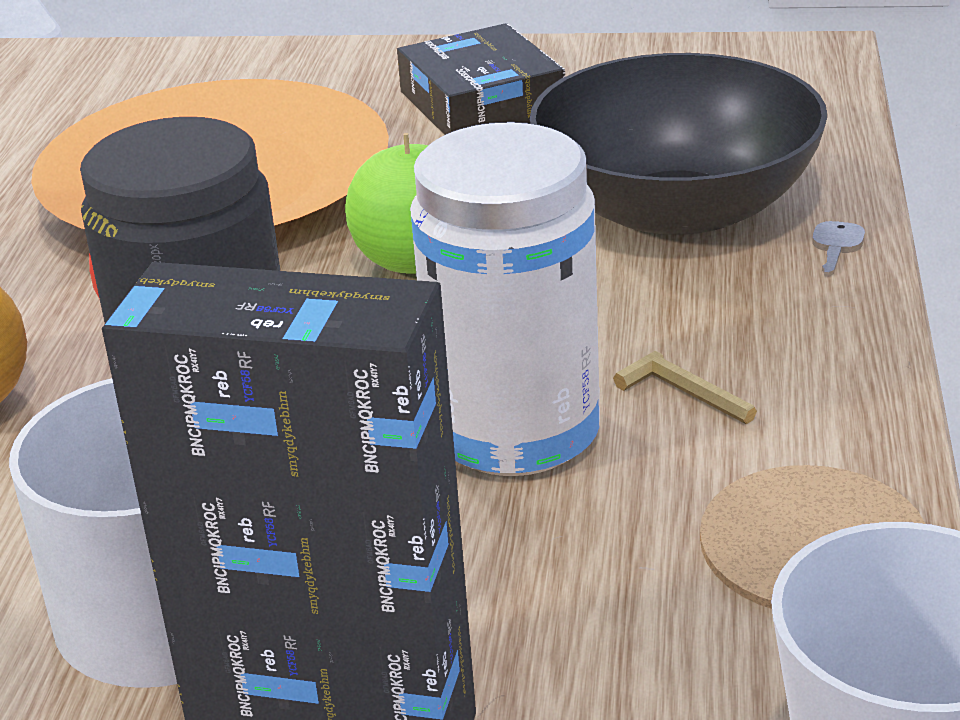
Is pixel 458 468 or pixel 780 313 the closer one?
pixel 458 468

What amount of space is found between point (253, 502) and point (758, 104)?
0.487 m

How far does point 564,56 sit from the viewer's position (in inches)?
41.62

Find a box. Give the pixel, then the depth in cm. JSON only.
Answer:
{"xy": [297, 491], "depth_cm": 50.3}

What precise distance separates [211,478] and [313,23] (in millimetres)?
3173

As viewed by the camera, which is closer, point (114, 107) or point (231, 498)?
point (231, 498)

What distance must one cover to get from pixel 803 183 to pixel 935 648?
0.395 m

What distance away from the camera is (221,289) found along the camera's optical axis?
0.498 m

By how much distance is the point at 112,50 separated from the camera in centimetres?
110.8

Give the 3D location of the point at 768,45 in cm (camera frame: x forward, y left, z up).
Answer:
(105.3, -17.8, 19.4)

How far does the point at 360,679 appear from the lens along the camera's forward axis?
1.773ft

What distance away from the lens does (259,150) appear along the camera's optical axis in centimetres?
96.3

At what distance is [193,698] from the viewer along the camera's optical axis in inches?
22.19

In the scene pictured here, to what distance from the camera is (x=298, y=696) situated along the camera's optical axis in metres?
0.552

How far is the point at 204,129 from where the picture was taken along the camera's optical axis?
2.285 ft

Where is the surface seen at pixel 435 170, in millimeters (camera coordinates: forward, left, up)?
(651, 17, 72)

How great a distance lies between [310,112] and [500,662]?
17.95 inches

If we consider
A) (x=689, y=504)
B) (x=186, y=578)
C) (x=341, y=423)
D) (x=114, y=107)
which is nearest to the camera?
(x=341, y=423)

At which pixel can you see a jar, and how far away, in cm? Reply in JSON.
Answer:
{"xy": [513, 292], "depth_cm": 64.8}
